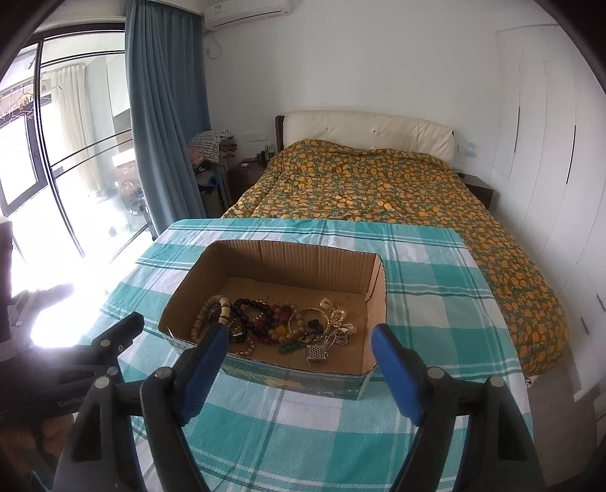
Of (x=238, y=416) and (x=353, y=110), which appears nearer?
(x=238, y=416)

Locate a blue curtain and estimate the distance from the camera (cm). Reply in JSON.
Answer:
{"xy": [166, 114], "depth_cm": 129.1}

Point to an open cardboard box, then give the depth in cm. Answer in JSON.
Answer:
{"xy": [374, 279], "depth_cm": 35.5}

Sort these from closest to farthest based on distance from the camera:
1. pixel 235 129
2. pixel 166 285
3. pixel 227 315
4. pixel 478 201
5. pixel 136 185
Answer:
1. pixel 227 315
2. pixel 166 285
3. pixel 478 201
4. pixel 136 185
5. pixel 235 129

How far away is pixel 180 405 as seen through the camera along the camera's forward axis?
0.225 ft

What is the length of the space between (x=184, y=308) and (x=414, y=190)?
165.8 centimetres

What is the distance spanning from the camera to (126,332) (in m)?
0.12

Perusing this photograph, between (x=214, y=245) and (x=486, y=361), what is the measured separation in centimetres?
50.9

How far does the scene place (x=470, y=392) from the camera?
0.219 ft

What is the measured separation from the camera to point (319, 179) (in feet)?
5.49

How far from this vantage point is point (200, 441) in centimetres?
21.5

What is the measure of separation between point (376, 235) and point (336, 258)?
0.765 ft

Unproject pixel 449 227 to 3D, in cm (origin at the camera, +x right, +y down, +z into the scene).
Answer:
(83.1, -19.2, 108.0)

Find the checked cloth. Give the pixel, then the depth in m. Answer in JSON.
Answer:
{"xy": [436, 303], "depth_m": 0.367}

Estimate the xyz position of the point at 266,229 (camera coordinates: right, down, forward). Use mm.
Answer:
(-85, -86, 606)

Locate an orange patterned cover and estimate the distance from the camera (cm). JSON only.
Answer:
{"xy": [379, 182], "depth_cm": 157.7}

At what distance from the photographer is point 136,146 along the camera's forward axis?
47.66 inches

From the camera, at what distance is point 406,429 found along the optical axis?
0.702 feet

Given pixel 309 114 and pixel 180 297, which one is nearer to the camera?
pixel 180 297

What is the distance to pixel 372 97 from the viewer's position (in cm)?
171.0

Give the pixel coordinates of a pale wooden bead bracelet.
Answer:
(215, 306)

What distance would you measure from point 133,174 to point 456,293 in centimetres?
265.2
